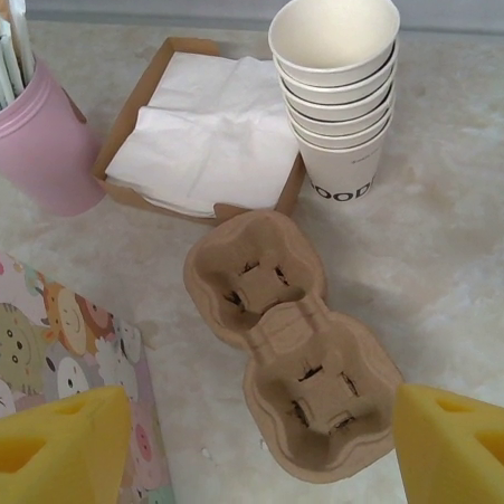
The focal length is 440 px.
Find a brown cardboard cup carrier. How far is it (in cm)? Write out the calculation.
Pixel: (285, 342)
Endpoints: (213, 229), (370, 464)
Size in pixels = √((370 − 213)² + (464 − 229)²) = 283 px
True size ≈ 21.6 cm
Depth = focal length × true size / size in pixels = 440 × 21.6 / 283 = 33.6 cm
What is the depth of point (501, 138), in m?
0.455
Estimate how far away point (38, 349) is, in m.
0.253
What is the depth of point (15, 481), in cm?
5.8
